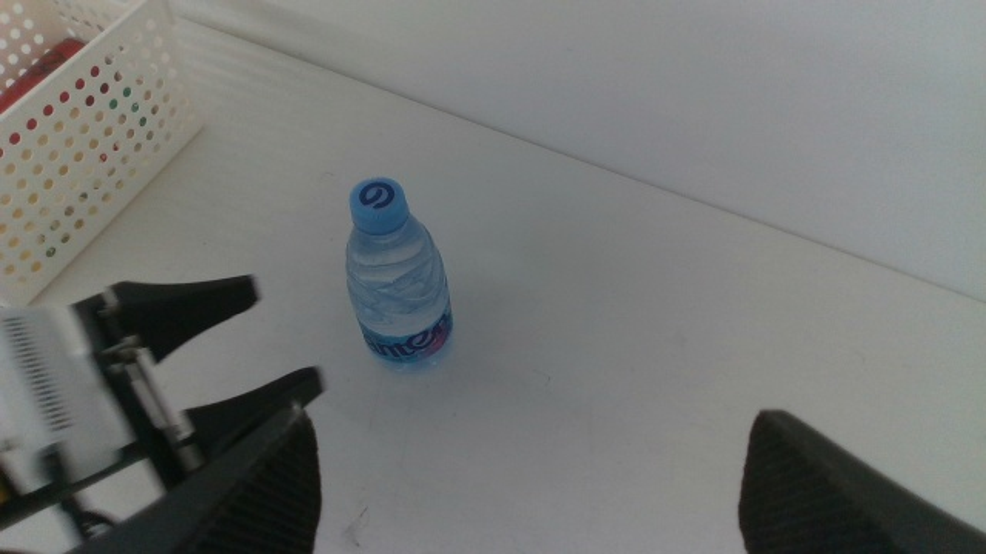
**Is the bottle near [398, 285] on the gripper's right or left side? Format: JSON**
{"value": "left"}

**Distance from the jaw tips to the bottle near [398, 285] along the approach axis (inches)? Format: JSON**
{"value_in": 11.9}

